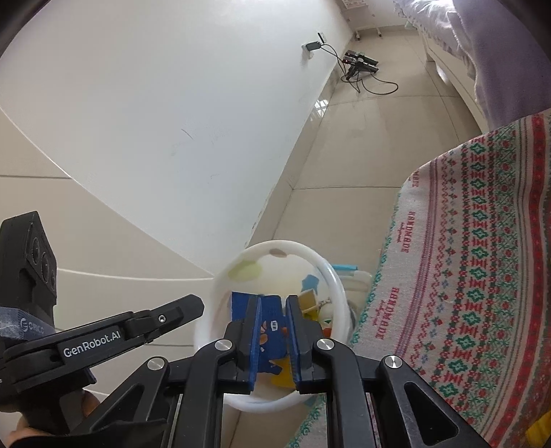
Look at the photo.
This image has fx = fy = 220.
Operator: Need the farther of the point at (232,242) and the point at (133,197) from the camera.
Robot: The point at (232,242), by depth.
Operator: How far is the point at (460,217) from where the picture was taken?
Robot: 14.1 cm or so.
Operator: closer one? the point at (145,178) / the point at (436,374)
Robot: The point at (436,374) is nearer the lens.
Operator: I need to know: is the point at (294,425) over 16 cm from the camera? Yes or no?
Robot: Yes.
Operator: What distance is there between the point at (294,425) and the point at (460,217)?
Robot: Roughly 48.1 cm in a straight line.
